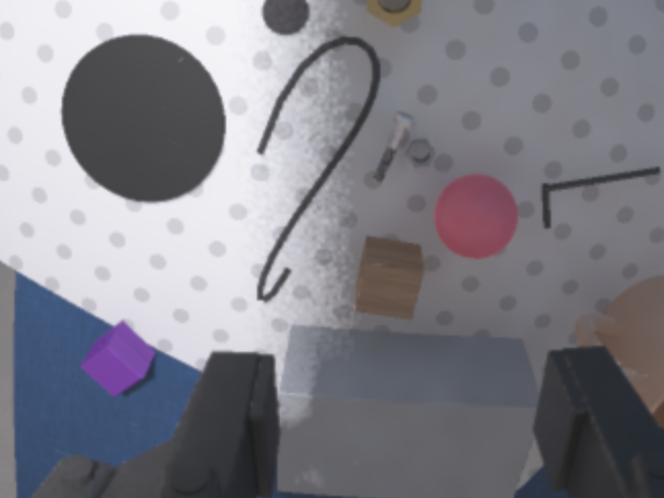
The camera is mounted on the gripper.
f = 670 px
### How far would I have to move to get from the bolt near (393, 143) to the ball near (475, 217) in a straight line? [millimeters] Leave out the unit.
56

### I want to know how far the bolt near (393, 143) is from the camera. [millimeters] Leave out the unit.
330

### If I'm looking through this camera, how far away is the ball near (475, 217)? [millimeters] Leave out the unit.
312

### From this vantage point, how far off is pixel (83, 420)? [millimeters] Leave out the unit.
446

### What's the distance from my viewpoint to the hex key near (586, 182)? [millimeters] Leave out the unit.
339

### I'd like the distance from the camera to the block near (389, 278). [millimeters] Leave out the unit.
341

